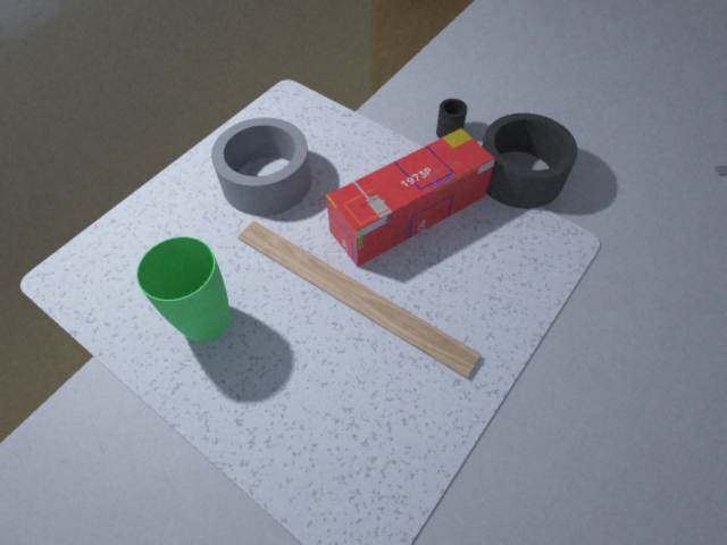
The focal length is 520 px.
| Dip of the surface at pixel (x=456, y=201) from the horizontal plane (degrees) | 90° |
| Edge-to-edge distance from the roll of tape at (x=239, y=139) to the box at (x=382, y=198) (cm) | 5 centimeters |
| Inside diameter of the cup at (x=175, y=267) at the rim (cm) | 6 centimeters |
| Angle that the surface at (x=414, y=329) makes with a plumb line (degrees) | 90° |
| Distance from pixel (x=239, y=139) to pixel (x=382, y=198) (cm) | 19 centimeters |
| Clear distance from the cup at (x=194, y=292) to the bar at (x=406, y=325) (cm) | 6 centimeters |
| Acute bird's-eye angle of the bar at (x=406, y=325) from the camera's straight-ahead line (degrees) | 54° |
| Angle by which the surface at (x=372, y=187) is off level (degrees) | 0° |
